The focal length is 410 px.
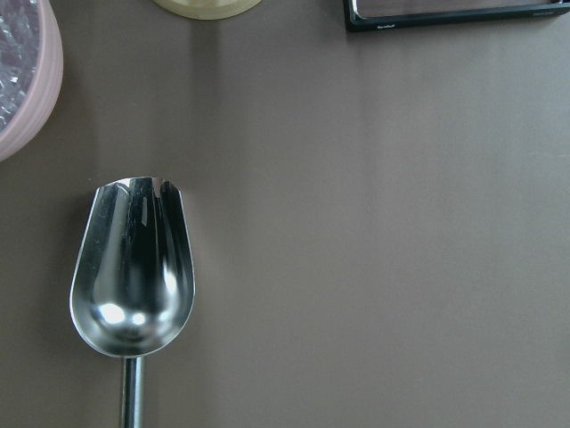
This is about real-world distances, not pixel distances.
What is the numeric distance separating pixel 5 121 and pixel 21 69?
4.7 cm

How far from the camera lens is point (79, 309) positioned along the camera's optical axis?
0.326 m

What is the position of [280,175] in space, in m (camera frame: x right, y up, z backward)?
(-0.005, 0.034, -0.372)

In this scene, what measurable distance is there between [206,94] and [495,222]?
0.290 meters

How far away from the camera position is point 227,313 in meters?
0.370

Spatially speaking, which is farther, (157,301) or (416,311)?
(416,311)

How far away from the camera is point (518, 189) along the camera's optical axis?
384mm

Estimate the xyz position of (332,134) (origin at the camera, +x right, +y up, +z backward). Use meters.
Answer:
(0.042, 0.071, -0.374)

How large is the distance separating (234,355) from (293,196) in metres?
0.152

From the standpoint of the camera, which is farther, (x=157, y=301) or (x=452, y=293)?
(x=452, y=293)

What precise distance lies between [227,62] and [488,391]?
0.386 metres

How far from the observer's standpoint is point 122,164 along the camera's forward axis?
364 mm

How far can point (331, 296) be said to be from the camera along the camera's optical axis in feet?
1.230

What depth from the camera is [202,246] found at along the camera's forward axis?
36.9 centimetres

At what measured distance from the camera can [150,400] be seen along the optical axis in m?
0.366

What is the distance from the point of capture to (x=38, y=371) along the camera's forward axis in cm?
36.1

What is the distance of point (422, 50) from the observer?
0.378 meters

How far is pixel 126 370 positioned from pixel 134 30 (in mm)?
287

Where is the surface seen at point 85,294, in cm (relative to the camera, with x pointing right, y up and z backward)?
(-16.0, -6.6, -33.0)

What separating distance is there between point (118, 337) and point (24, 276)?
4.30 inches
